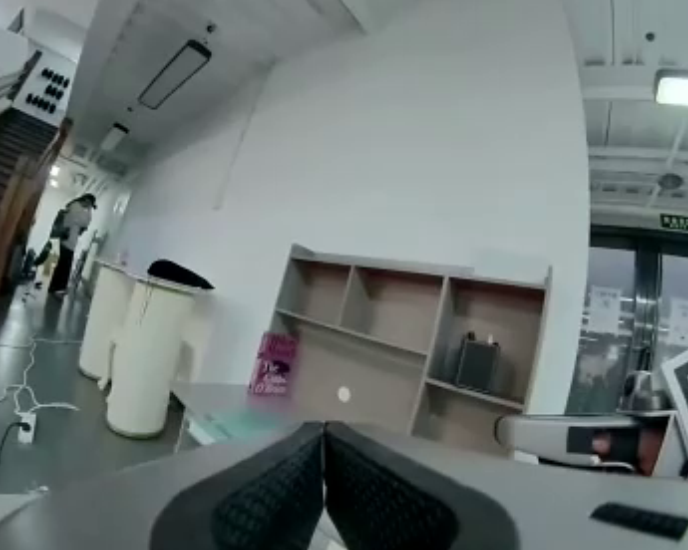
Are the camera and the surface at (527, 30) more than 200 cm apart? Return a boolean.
False
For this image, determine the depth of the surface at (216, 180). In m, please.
The surface at (216, 180) sits about 2.072 m away.
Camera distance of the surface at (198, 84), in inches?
96.8 in, roughly.
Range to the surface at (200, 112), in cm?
I'd estimate 288.4 cm.
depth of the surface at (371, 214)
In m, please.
The depth is 1.158 m.
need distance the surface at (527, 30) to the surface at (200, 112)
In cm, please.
About 313.4 cm, straight-line.
